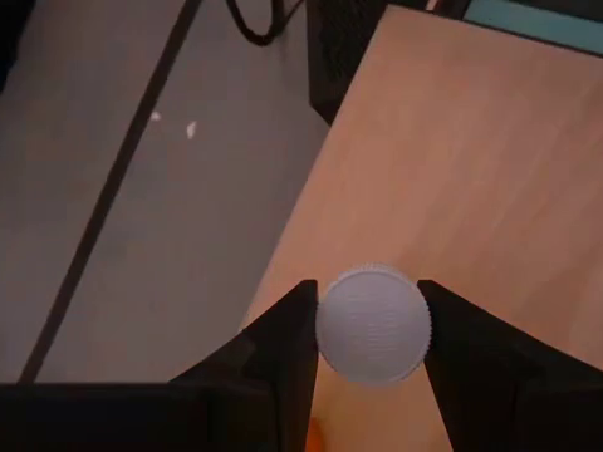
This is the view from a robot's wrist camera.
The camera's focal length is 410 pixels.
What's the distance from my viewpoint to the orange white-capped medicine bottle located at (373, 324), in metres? 0.088 metres
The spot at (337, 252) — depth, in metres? 0.172 metres
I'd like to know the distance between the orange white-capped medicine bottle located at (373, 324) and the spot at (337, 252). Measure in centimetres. 8.4 centimetres
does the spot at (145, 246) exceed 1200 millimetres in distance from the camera yes
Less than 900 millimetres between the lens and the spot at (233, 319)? no
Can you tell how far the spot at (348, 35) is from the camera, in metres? 0.665 metres
